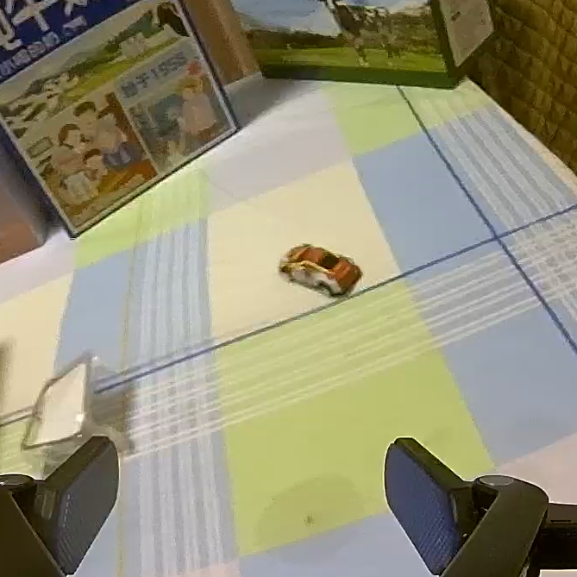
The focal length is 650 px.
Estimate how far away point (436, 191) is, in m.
0.509
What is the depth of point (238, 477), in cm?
38.5
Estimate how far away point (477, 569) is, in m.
0.069
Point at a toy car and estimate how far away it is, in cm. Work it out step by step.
Location: (307, 265)
Edge pixels: (284, 256), (356, 282)
Size in the image = √((356 − 284)² + (282 − 256)²) = 77 px
Physical size ≈ 5.9 cm
Distance = focal length × physical size / size in the image = 650 × 5.9 / 77 = 49.8 cm
